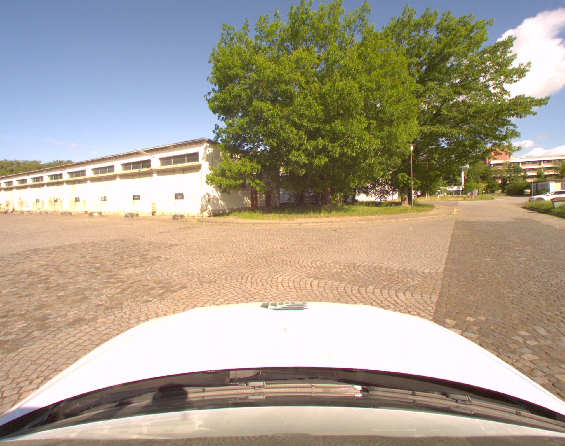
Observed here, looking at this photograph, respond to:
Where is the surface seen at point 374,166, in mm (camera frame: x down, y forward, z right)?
(-3335, 16489, 5396)

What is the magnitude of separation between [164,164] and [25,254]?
17.2 meters

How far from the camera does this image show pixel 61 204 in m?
34.1

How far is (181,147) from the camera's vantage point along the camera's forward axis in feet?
70.4

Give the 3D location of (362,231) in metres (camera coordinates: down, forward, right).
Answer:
(0.33, 11.91, 3.34)

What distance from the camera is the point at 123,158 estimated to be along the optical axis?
25.9 metres

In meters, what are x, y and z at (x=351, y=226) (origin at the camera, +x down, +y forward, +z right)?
(0.15, 14.15, 3.42)

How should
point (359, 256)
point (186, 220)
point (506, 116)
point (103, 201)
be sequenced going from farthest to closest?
1. point (103, 201)
2. point (506, 116)
3. point (186, 220)
4. point (359, 256)

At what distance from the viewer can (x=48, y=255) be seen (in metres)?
7.88

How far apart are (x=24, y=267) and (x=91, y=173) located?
28.0m

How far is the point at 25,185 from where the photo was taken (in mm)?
39972

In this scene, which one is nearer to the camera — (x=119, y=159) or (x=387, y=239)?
(x=387, y=239)

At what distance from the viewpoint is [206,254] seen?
7.57 metres

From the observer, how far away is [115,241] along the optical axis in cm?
1056

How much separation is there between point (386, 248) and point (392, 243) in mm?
1006

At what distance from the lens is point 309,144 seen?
1496 cm

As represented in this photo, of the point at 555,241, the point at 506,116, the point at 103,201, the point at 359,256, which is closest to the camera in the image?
the point at 359,256

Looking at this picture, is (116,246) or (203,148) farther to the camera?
(203,148)

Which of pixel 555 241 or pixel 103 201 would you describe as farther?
pixel 103 201

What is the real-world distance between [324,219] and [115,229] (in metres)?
11.6

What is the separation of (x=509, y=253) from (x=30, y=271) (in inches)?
438

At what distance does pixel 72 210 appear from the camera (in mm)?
32597

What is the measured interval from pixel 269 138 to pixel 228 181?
152 inches
